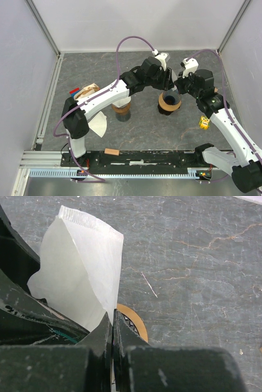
Which way should the end effector shift to line up with the white paper coffee filter at x=82, y=282, left or right?
a) left b) right
a) left
